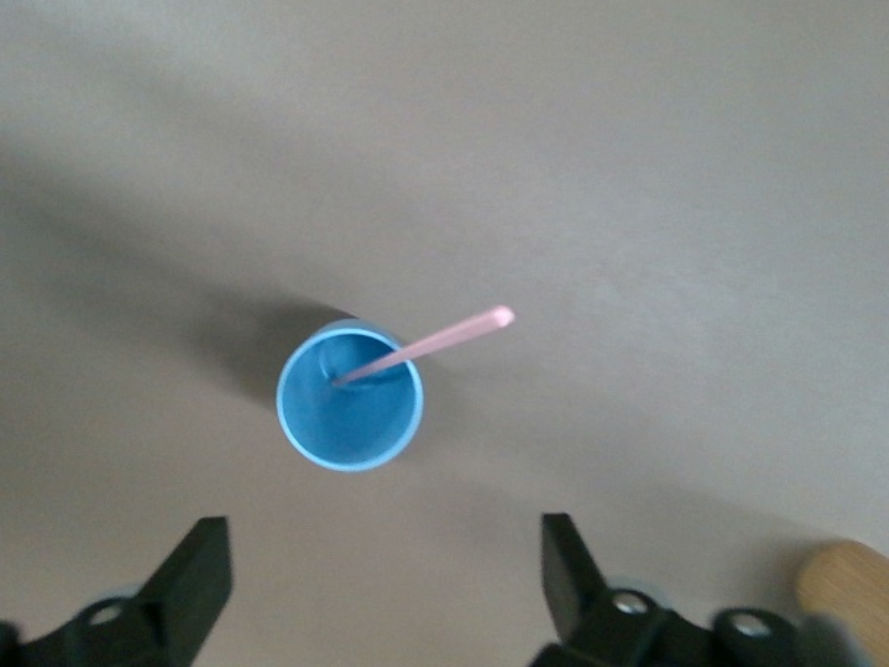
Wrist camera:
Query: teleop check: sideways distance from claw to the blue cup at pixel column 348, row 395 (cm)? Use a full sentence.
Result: The left-right offset of the blue cup at pixel column 348, row 395 with respect to the end effector is 4.1 centimeters left.
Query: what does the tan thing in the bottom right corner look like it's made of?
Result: Wood, by the look of it
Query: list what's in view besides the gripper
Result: A blue cup with a pink stick-like utensil in it, and part of a rounded wooden-looking object, on a plain grey surface.
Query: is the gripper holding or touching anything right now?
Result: No, the jaws are open and nothing is between them.
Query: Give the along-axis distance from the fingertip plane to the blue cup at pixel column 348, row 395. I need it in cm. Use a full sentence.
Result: The along-axis distance from the fingertips to the blue cup at pixel column 348, row 395 works out to 23.6 centimeters.
